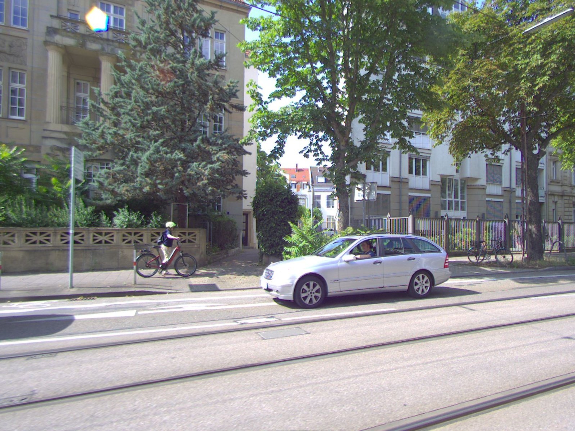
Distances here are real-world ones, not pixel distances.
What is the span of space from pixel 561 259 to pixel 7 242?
21826 millimetres

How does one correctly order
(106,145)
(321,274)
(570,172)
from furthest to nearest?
(570,172)
(106,145)
(321,274)

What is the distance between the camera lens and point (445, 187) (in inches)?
1225

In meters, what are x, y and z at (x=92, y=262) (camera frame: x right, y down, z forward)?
(-6.63, 1.54, 12.34)

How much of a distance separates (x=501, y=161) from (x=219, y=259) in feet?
85.9

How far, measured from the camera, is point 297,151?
47.0 ft

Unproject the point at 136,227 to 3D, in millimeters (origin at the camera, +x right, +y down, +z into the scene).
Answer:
(-5377, 416, 12897)

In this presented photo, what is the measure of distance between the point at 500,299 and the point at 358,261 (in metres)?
3.09

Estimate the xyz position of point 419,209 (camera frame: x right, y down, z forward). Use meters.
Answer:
(9.90, -0.43, 26.11)

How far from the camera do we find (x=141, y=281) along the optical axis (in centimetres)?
1021

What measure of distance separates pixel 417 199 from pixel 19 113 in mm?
25221

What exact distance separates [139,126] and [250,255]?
298 inches

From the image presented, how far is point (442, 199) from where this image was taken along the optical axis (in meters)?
28.0

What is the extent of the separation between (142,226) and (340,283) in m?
11.1

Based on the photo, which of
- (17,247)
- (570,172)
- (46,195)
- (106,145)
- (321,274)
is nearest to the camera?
(321,274)

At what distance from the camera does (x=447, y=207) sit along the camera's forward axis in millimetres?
30926

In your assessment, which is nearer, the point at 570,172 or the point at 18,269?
the point at 18,269

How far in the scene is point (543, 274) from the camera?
11.6 meters

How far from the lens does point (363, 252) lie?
299 inches

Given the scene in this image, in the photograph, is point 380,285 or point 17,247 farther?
point 17,247

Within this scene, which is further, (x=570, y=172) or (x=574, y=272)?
(x=570, y=172)

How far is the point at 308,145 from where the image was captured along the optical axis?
14.2 meters

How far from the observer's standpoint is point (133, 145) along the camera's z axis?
13.3 metres
